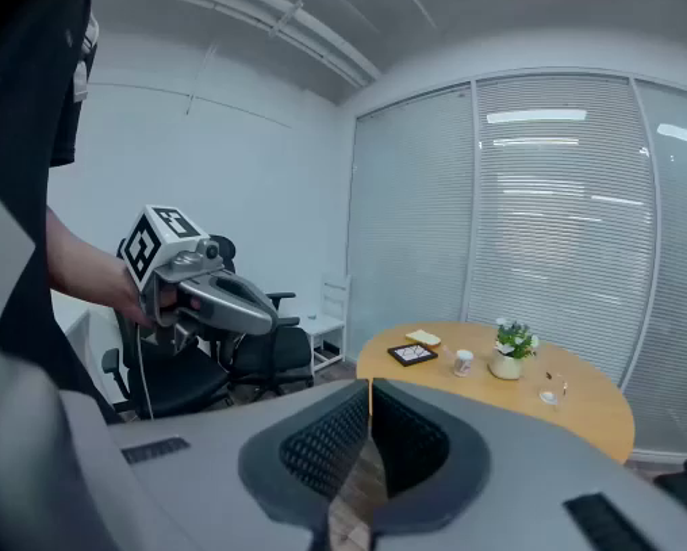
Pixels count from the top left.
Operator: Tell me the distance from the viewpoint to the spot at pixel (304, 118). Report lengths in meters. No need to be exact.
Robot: 1.68
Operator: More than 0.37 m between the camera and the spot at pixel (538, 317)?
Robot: yes
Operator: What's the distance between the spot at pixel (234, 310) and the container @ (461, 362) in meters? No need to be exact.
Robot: 0.63
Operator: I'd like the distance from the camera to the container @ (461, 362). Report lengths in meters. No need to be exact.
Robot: 0.53
